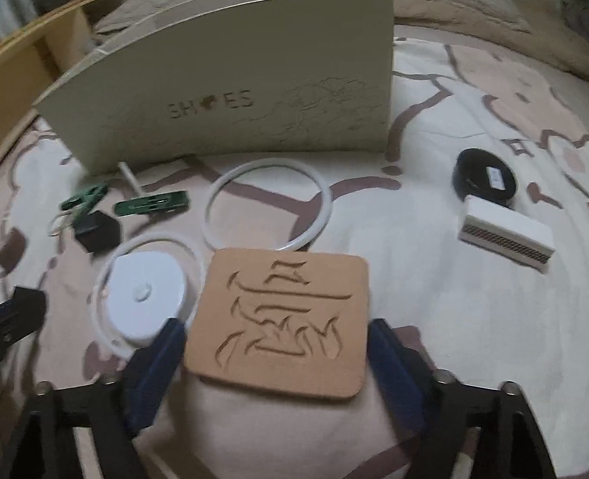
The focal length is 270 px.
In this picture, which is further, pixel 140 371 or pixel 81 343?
pixel 81 343

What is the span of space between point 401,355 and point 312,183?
115 mm

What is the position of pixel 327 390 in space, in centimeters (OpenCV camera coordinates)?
(1.3, 5.4, 8.5)

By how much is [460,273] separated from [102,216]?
8.77 inches

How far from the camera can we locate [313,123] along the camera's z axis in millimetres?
166

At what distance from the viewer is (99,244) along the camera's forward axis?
149 mm

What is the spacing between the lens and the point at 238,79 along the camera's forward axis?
140 millimetres

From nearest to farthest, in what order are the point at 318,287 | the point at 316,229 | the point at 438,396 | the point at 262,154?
the point at 438,396, the point at 318,287, the point at 316,229, the point at 262,154

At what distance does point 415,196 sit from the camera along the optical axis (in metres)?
0.152

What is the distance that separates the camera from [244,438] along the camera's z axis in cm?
8.8

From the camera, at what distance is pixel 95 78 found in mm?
126

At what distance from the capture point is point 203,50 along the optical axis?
12.1 centimetres

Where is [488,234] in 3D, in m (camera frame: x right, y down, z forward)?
(0.108, -0.004, 0.120)

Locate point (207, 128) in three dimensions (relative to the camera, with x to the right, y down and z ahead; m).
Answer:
(-0.061, -0.081, 0.176)

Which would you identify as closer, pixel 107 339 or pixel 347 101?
pixel 107 339

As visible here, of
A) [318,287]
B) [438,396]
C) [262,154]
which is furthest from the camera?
[262,154]

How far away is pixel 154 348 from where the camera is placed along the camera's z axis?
0.083 m

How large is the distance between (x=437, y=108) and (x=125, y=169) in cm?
27.0

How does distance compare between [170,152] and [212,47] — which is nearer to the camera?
[212,47]

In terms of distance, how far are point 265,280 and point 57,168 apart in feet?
1.159

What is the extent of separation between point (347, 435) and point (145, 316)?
107 mm

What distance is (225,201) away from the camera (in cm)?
16.7

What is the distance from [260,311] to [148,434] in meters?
0.085
